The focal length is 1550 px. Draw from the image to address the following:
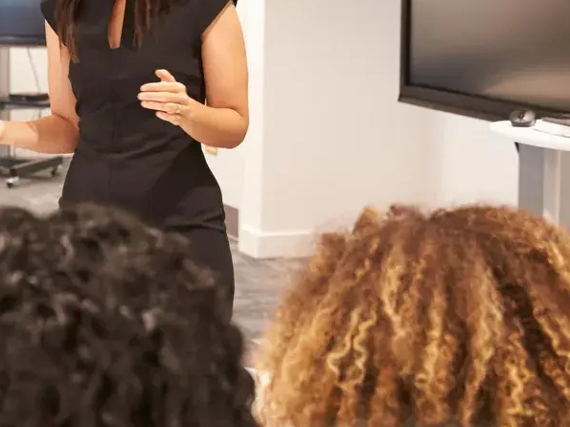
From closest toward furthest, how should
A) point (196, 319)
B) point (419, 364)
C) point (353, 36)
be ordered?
point (196, 319), point (419, 364), point (353, 36)

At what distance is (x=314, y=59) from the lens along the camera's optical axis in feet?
25.6

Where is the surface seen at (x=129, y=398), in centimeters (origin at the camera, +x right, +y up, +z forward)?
(-11, -13, 106)

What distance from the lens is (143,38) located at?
10.2ft

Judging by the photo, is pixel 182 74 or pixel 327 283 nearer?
pixel 327 283

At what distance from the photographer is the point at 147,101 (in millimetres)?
2953

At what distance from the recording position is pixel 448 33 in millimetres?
6449

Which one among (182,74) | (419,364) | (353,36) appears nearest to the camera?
(419,364)

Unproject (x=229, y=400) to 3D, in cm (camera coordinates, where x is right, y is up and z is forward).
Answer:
(-4, -13, 113)

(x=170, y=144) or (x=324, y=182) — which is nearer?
(x=170, y=144)

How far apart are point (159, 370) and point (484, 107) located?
5.13m

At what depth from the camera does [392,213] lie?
1.55 m

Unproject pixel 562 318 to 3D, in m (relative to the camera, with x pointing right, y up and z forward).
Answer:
(0.25, -0.09, 1.45)

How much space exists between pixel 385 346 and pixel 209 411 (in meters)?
0.38

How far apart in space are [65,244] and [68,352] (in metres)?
0.09

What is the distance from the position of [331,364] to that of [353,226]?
0.53 feet

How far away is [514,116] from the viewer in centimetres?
576

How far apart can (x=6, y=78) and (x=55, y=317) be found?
1052cm

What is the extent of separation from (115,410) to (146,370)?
38 millimetres

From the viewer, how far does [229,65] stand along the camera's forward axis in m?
3.12

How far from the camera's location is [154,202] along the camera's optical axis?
10.3ft

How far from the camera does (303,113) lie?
7837 millimetres

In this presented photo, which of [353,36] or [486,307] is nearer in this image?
[486,307]
